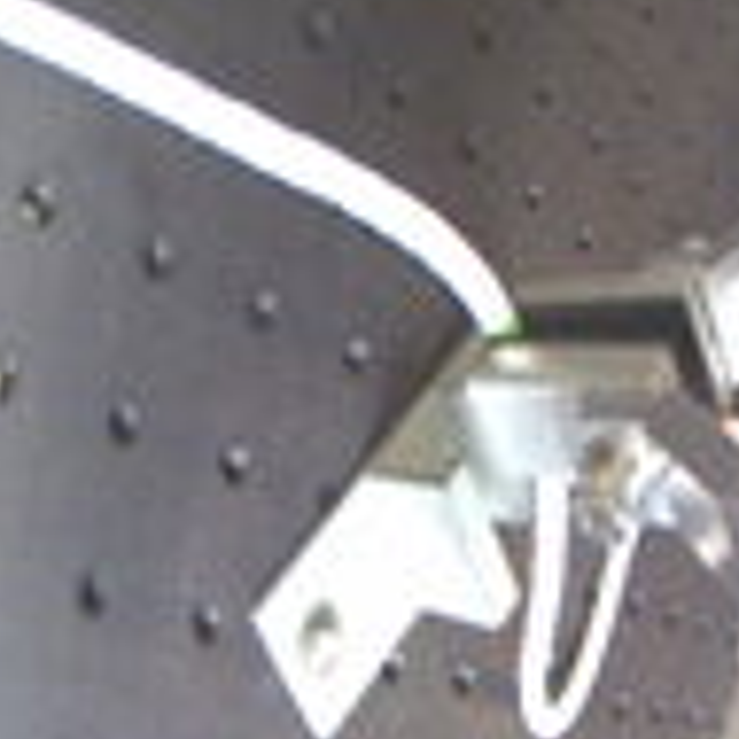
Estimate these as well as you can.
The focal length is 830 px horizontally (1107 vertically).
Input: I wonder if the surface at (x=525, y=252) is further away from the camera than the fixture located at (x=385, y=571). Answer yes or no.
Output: yes
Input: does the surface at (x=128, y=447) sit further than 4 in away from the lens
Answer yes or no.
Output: yes
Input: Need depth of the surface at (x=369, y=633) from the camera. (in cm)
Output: 18.0 cm
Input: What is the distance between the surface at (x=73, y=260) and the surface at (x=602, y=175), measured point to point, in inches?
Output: 6.3 in
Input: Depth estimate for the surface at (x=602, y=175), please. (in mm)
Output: 242 mm
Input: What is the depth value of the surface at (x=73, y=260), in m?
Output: 0.143 m
